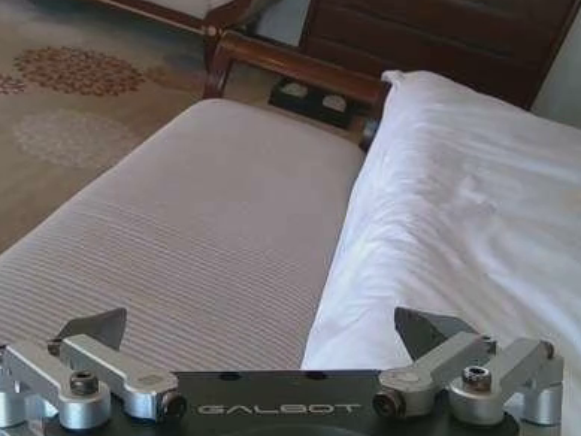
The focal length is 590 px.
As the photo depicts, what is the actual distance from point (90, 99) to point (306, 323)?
177.8cm

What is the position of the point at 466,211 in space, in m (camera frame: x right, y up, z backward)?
(0.264, 0.012, -0.923)

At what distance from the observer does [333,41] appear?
289.7 centimetres

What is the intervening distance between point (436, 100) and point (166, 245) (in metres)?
0.741

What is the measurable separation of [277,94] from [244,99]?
6.91 inches

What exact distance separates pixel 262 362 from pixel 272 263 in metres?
0.224

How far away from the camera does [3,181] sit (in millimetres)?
1680

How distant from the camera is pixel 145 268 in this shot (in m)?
0.855

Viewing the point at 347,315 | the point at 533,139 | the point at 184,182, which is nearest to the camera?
the point at 347,315

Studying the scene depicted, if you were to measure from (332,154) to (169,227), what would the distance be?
1.798 feet

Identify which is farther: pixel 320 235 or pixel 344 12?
pixel 344 12

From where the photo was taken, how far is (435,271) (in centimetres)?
76.1

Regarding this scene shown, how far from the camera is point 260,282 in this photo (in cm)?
90.7

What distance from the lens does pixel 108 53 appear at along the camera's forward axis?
2757 mm

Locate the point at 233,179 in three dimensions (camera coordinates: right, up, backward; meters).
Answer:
(-0.113, 0.076, -1.154)

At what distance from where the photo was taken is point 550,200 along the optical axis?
1.011 m

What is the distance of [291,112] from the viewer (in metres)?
2.747

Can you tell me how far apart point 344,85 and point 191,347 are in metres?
0.922

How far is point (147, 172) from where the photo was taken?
42.90 inches

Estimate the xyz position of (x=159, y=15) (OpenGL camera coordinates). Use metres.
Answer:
(-0.641, 0.989, -2.774)

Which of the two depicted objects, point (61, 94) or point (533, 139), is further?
point (61, 94)

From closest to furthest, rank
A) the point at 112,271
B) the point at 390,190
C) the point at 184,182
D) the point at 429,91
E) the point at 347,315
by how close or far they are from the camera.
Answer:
1. the point at 347,315
2. the point at 112,271
3. the point at 390,190
4. the point at 184,182
5. the point at 429,91

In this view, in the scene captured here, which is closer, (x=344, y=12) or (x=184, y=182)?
(x=184, y=182)
